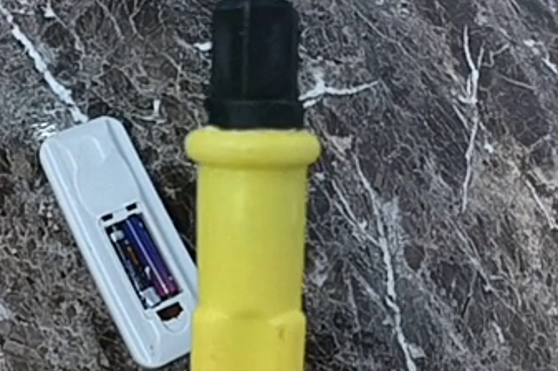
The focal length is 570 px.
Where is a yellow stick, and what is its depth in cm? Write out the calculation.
Position in the image: (247, 351)
Opposite edges: (192, 346), (303, 346)
Size in pixels = 303 - 192 = 111 px
Actual size: about 1.6 cm
Depth = focal length * actual size / size in pixels = 570 * 1.6 / 111 = 8.2 cm
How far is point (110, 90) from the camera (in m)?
0.326
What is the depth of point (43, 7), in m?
0.336
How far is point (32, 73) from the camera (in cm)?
31.6
